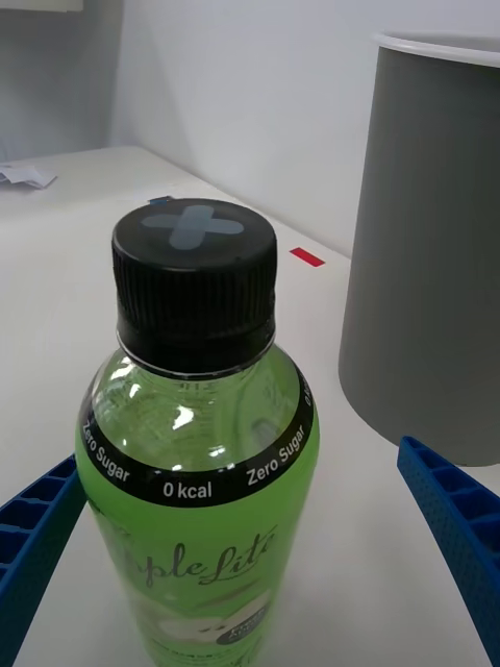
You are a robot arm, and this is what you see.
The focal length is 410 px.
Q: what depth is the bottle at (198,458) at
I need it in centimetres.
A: About 8.1 cm.
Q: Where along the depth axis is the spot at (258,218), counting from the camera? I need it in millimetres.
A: About 78 mm.
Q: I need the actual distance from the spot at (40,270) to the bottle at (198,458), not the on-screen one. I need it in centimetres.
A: About 42.5 cm.
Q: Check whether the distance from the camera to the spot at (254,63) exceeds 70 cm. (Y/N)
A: N.
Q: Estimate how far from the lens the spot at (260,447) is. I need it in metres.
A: About 0.085 m.
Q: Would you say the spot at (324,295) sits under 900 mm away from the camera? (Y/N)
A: Y.
